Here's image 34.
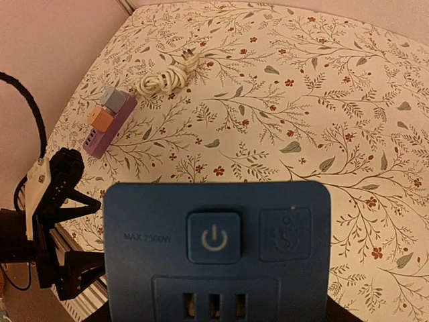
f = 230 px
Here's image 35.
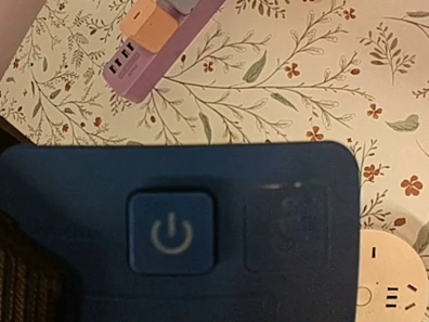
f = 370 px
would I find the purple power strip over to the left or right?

left

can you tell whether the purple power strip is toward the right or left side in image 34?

left

